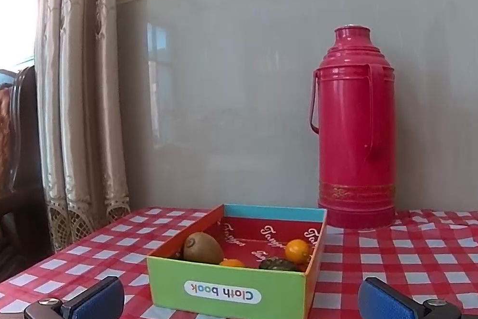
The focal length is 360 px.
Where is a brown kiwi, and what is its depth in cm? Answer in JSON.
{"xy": [203, 246], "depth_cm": 42.0}
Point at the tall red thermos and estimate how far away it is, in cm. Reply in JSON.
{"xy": [355, 131], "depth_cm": 57.1}
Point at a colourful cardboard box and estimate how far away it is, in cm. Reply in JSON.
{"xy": [227, 296], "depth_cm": 33.4}
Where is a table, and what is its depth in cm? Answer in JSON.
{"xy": [458, 260], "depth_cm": 43.1}
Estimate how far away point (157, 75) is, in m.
0.812
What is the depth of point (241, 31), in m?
0.743
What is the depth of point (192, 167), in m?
0.829
